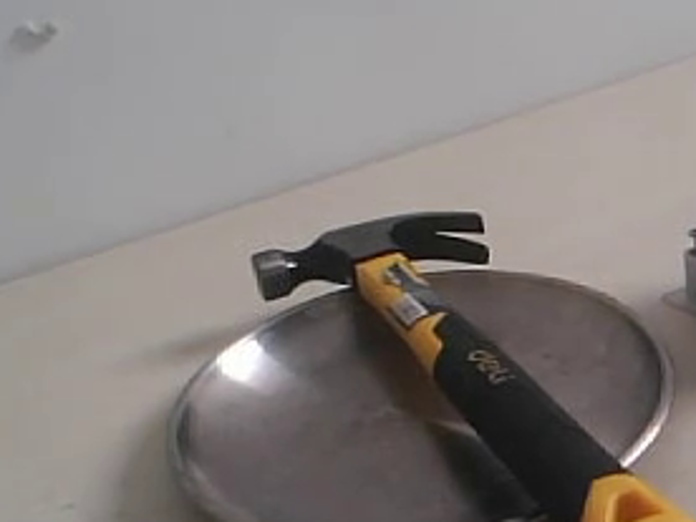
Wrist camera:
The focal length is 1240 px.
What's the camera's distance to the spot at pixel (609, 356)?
51.1 centimetres.

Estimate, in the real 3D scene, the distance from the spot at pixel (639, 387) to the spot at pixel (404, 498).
I get 10.4 centimetres.

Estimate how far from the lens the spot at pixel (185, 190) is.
Looks like 73.9 centimetres.

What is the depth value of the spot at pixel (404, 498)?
Around 46.3 centimetres.

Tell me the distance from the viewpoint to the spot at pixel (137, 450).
Roughly 53.4 centimetres.

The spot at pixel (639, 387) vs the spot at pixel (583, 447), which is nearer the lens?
Looks like the spot at pixel (583, 447).

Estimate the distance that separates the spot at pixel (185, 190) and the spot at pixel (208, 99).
Approximately 5.5 centimetres.

